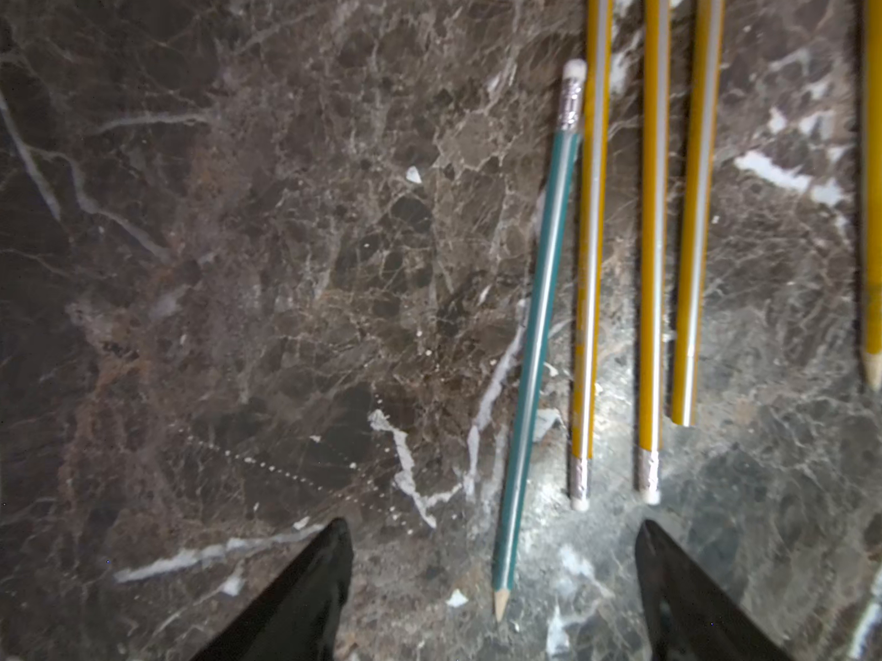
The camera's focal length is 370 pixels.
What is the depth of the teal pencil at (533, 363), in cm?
12.3
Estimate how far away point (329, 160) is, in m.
0.120
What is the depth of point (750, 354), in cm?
13.4
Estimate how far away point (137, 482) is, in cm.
13.3
